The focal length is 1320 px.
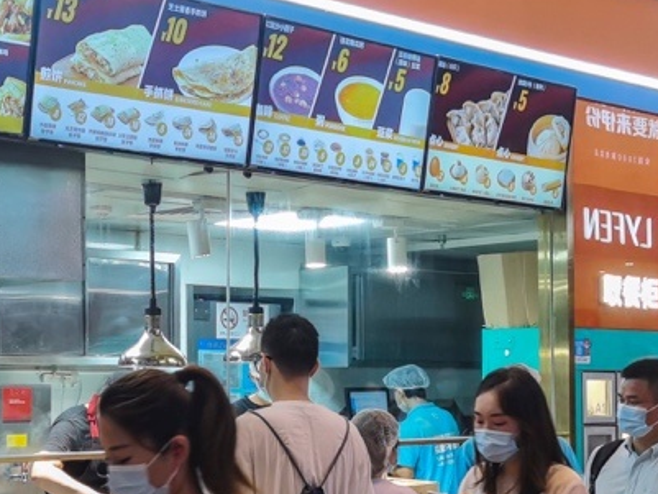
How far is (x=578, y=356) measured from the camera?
657 cm

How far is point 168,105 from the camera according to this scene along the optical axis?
16.4ft

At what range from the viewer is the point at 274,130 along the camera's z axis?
5.37m

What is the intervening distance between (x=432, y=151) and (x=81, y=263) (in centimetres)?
172

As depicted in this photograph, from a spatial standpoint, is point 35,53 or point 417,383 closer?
point 35,53

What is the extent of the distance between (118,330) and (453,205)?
1.87 metres

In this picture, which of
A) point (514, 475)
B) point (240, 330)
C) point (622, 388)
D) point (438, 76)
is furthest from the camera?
point (240, 330)

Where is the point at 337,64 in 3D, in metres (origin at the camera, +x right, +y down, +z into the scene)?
(0.03, -0.76, 5.53)

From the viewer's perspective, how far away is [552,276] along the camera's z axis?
666 cm

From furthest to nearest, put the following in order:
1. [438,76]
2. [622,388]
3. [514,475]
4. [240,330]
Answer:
[240,330] > [438,76] > [622,388] > [514,475]

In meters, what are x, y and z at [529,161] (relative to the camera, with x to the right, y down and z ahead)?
(0.96, -0.41, 6.36)

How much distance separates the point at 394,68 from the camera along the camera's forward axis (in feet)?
18.7

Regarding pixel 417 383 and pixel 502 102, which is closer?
pixel 502 102

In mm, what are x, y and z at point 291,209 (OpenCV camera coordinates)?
(-189, -189, 6658)

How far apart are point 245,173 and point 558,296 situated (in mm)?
1993

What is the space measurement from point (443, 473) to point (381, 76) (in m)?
2.11

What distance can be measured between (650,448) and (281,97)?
2053 mm

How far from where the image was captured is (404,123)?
19.1 ft

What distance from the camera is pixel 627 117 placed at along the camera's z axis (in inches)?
273

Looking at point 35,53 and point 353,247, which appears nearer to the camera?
point 35,53

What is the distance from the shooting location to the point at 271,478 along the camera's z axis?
3.95m

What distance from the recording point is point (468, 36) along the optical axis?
20.3 feet

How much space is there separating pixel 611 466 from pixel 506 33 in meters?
2.55
